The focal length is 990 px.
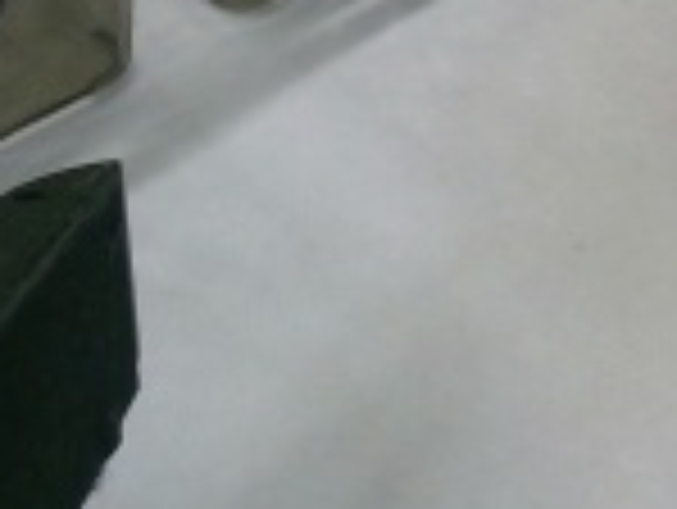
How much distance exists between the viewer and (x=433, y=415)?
18.0cm

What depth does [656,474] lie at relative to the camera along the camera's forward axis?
17.9cm

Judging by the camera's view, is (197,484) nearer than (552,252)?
Yes

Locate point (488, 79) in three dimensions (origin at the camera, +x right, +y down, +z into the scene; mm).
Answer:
(37, -43, 236)

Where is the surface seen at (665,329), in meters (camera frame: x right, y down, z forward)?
(0.067, 0.015, 0.199)

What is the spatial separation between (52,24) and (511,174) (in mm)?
101

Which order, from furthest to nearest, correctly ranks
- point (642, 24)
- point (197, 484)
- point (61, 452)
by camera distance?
point (642, 24) → point (197, 484) → point (61, 452)

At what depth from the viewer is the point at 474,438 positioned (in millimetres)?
178

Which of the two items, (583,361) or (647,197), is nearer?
(583,361)

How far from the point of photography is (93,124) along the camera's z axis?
0.207m

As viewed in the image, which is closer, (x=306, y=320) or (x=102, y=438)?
(x=102, y=438)

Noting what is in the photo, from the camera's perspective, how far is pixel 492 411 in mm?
182

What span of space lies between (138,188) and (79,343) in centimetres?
11.9

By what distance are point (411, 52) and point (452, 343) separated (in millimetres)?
82

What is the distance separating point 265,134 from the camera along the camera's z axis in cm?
21.4

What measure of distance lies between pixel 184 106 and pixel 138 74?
0.014 m

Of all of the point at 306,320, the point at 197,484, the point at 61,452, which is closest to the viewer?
the point at 61,452

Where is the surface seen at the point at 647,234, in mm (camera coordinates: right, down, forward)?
(68, -5, 214)

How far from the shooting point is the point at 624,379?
191mm

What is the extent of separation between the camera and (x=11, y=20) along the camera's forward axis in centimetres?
17.8

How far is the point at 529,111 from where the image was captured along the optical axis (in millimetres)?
232

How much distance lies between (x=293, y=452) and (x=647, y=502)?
0.063 metres

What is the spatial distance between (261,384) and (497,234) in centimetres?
6.1
